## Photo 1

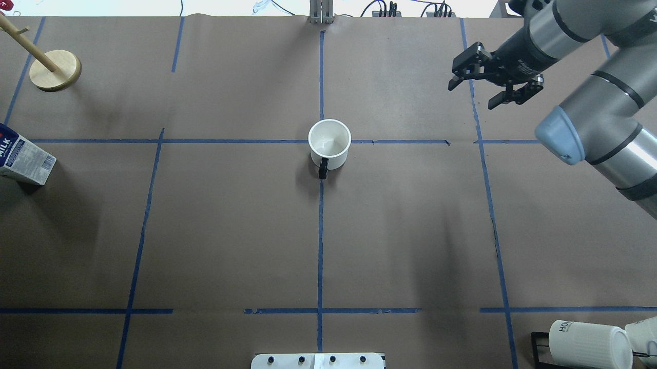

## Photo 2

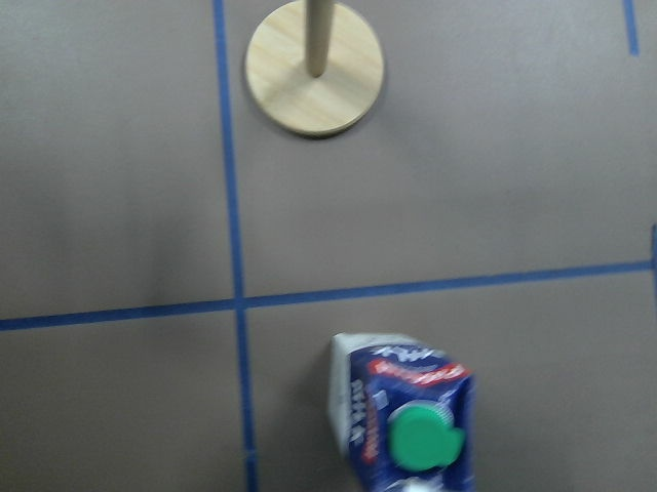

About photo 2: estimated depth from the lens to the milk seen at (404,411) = 25.1 cm
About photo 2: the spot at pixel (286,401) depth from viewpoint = 42.9 cm
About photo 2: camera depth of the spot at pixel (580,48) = 46.6 cm
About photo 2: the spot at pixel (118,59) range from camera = 43.5 cm
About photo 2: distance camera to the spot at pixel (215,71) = 44.1 cm
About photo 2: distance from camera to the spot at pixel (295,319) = 43.4 cm
